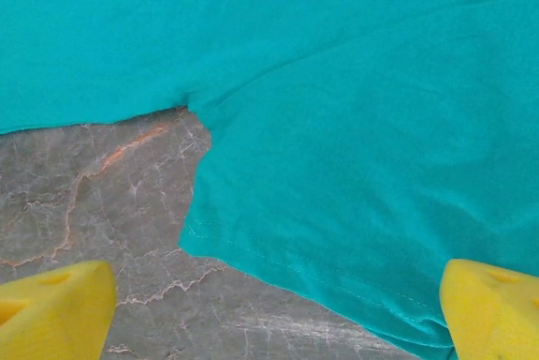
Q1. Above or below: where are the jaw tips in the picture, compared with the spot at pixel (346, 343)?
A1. The jaw tips appear above the spot at pixel (346, 343) in the picture.

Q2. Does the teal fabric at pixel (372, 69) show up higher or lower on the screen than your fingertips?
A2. In the photo, the teal fabric at pixel (372, 69) appears higher than the fingertips.

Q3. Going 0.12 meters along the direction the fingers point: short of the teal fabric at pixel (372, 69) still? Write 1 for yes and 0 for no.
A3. 0

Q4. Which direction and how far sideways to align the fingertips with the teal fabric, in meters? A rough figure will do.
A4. From here, 0.04 meters right.

